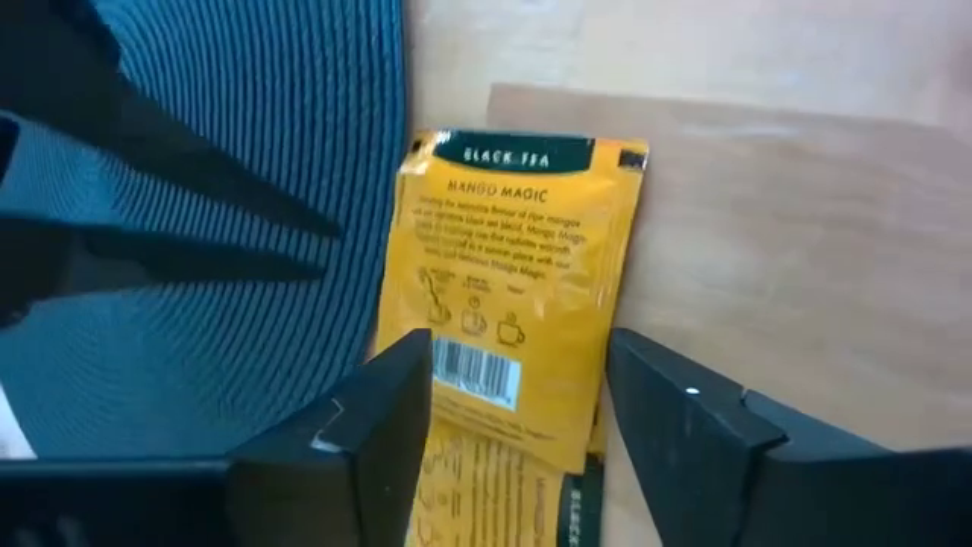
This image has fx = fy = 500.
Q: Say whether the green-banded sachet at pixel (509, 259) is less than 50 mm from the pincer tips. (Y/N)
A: Y
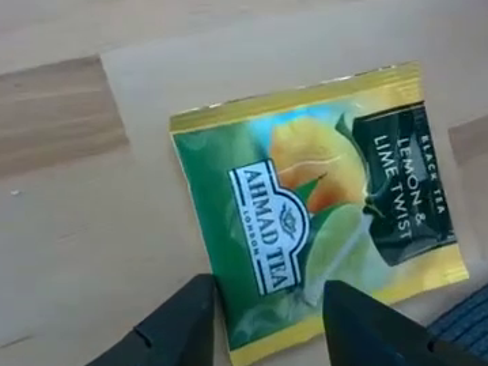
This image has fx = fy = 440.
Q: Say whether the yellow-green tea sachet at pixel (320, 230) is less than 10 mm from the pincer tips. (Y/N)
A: N
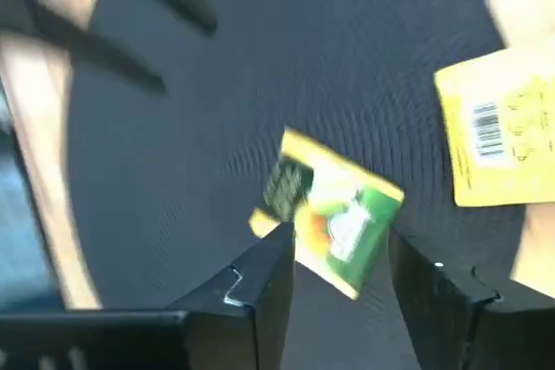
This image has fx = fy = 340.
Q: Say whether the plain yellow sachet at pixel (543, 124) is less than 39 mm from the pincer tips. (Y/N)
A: N
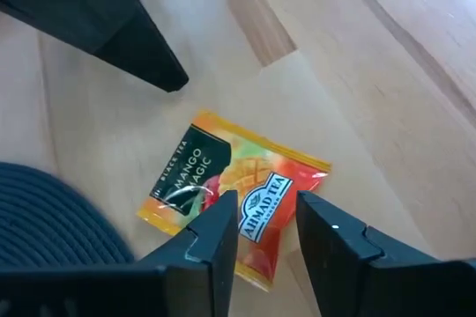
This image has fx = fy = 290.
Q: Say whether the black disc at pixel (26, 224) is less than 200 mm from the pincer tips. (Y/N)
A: Y
